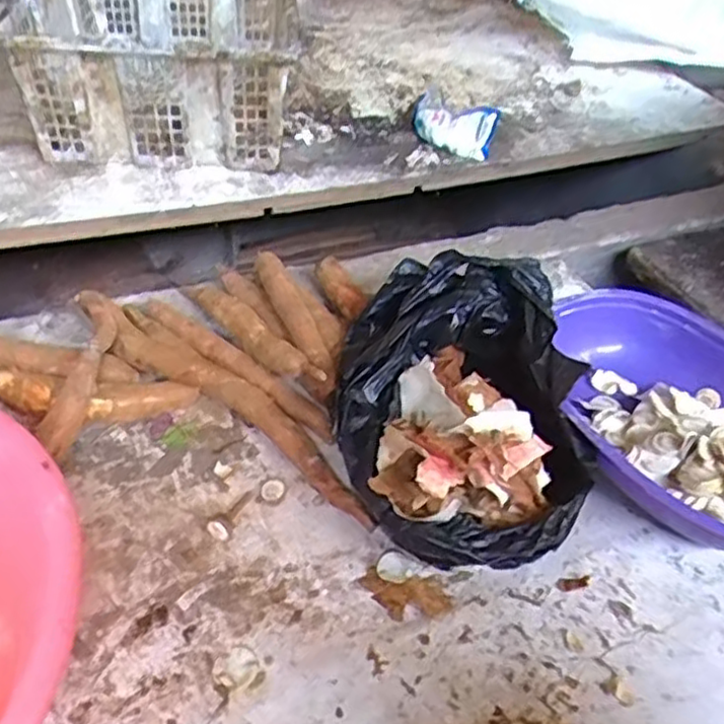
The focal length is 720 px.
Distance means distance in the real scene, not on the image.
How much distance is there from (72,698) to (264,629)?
5.31 inches

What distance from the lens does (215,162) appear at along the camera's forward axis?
36.68 inches

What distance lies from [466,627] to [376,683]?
8.1cm

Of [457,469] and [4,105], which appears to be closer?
[457,469]

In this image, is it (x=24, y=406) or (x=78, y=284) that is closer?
(x=24, y=406)

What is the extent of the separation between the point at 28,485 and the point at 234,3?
3.192 ft

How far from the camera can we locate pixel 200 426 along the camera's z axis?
671mm

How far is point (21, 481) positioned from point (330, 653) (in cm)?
24.6

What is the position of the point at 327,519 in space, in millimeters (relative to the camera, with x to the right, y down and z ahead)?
(-29, 132, 602)

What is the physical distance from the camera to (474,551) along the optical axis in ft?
1.75

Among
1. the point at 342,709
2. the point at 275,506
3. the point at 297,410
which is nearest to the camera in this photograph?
the point at 342,709

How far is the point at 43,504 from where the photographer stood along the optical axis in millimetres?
466

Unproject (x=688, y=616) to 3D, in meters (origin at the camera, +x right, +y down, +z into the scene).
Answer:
(0.251, 0.196, 0.554)

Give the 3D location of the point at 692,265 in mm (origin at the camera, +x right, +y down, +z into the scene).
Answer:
(394, -116, 857)

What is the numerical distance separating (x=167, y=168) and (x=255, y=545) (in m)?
0.55

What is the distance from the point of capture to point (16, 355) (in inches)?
26.75

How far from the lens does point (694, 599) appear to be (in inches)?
22.16

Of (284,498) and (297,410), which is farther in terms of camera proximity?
(297,410)

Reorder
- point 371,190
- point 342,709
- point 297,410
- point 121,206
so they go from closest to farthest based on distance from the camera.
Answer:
point 342,709 → point 297,410 → point 121,206 → point 371,190

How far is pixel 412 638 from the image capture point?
20.68 inches

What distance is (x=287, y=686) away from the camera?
1.625 ft

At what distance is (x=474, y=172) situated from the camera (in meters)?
1.00

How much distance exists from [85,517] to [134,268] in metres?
1.09
